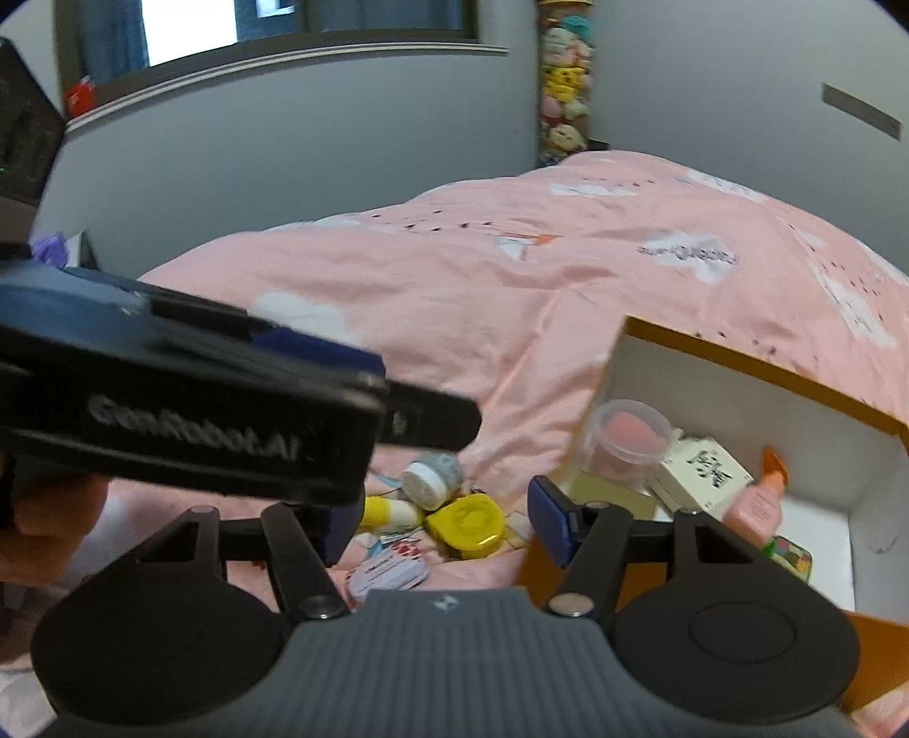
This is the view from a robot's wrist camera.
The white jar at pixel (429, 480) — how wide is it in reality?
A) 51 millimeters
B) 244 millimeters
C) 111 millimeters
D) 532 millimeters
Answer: A
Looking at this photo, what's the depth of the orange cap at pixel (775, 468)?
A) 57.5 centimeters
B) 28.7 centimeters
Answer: B
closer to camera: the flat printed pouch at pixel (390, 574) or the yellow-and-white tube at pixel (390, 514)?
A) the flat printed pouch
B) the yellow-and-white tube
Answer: A
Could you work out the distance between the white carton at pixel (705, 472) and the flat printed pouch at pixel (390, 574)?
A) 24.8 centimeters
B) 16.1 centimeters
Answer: A
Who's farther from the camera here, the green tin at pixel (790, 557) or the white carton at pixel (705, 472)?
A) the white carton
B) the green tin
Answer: A
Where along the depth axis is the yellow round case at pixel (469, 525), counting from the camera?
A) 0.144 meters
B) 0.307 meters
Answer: B
